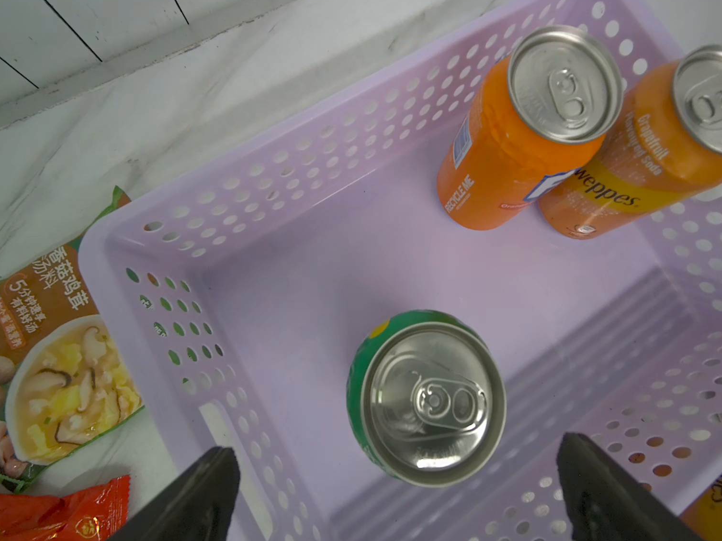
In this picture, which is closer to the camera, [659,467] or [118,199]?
[659,467]

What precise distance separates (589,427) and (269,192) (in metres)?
0.26

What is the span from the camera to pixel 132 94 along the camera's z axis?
255mm

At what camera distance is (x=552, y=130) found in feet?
0.45

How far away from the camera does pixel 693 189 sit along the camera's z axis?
15.2cm

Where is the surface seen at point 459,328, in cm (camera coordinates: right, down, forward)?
(4.1, 2.2, 13.0)

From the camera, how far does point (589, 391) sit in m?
0.23

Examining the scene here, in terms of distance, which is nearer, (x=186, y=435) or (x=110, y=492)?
(x=186, y=435)

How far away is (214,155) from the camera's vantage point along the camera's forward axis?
247 millimetres

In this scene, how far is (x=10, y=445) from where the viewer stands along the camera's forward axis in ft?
0.66

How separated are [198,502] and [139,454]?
0.18m

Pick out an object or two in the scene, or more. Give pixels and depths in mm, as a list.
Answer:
- red packet (38, 524): 194 mm
- green soup packet (38, 365): 208 mm

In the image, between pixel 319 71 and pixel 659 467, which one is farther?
pixel 319 71

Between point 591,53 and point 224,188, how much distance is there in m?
0.19

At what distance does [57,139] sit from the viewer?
0.814ft

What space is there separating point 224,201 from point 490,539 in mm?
246

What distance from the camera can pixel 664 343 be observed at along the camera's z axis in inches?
9.19

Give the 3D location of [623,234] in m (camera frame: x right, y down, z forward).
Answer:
(0.207, -0.027, 0.244)
